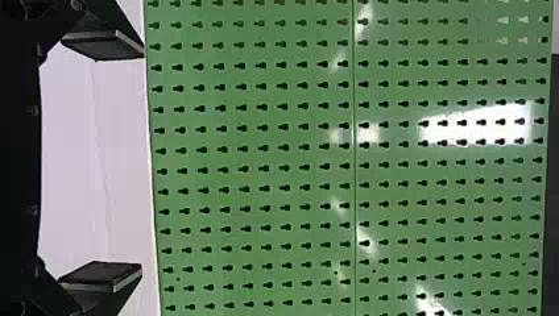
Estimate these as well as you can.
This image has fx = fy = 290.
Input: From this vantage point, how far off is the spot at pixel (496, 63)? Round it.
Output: Roughly 0.70 meters.
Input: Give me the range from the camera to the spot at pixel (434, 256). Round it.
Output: Roughly 0.73 meters.
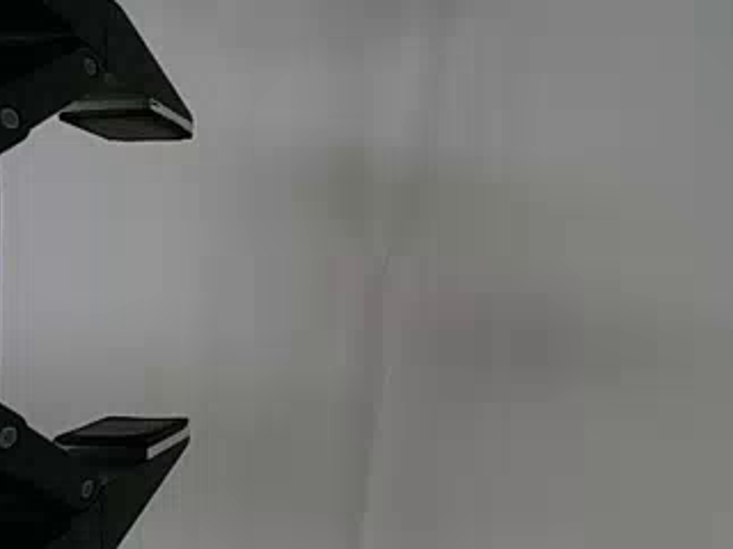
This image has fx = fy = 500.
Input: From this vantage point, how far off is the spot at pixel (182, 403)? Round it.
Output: Roughly 0.28 meters.
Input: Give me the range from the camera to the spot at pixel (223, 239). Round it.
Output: Roughly 0.26 meters.
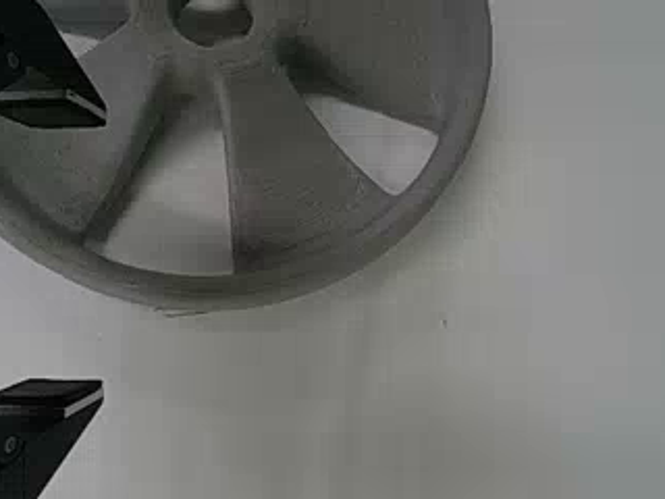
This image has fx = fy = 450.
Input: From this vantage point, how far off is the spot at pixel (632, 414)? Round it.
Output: Roughly 0.27 meters.
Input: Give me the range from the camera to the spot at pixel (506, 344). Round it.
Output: Roughly 0.26 meters.
